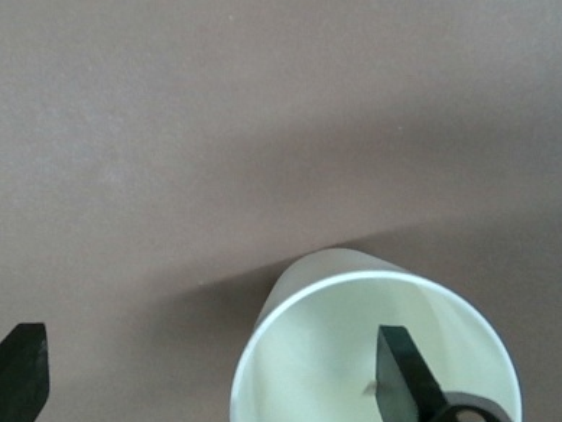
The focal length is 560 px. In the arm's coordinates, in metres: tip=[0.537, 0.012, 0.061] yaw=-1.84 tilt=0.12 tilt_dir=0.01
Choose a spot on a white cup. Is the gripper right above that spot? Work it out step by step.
White cup: at (305, 419)
Where the gripper would land: (228, 299)
Gap right in the image: about 0.030 m
Gap up in the image: about -0.037 m
Image right, in the arm's axes = (cos(yaw), sin(yaw)) = (cos(-1.84), sin(-1.84)) = (-0.266, -0.964)
Image up, in the arm's axes = (-sin(yaw), cos(yaw)) = (0.964, -0.266)
Move = gap right * image right + gap up * image up = 0.030 * (-0.266, -0.964) + (-0.037) * (0.964, -0.266) = (-0.044, -0.019) m
Goal = tip + move = (0.537, 0.012) + (-0.044, -0.019) = (0.493, -0.007) m
Length of the move = sqrt((-0.044)^2 + (-0.019)^2) = 0.048 m
Lined up (within 0.02 m)? 0.048 >= 0.02, so no
